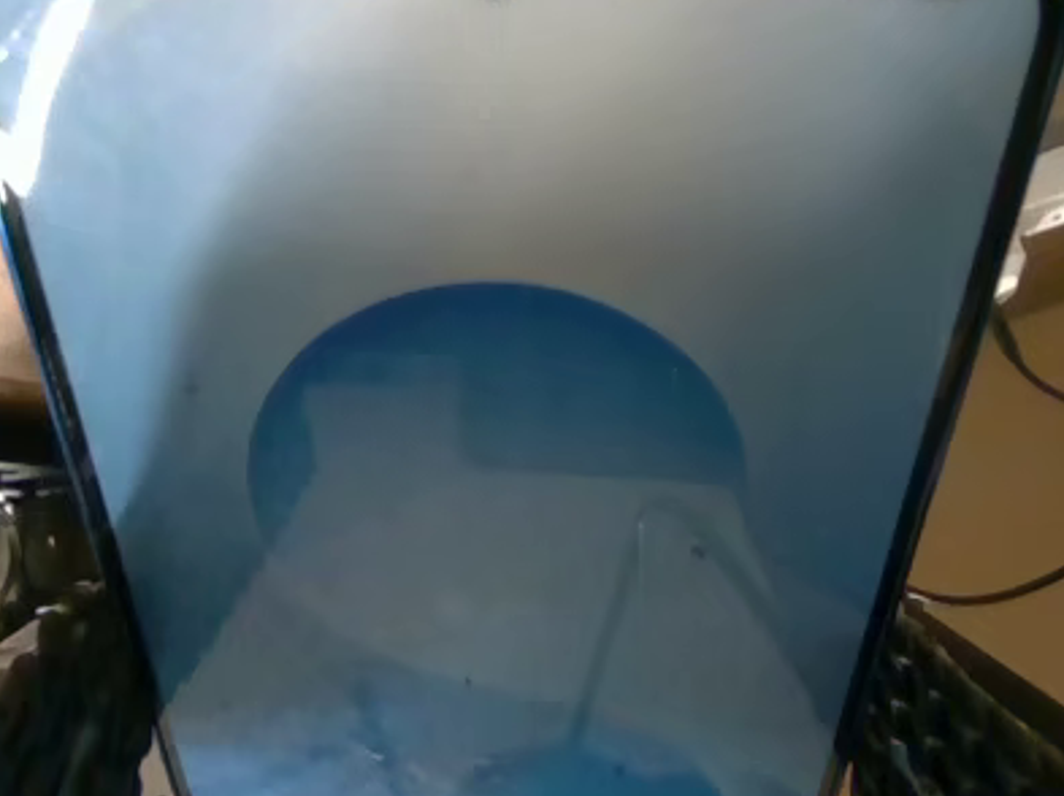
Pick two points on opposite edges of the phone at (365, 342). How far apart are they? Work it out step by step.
Physical size ≈ 7.6 cm
Opposite edges: (36, 342), (976, 342)
Size in pixels = 976 - 36 = 940 px
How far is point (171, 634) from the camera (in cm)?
8.8
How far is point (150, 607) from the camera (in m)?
0.09
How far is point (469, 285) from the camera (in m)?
0.07
